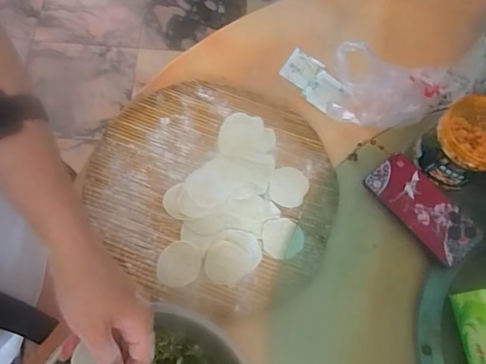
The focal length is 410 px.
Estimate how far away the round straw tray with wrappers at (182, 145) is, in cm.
59.8
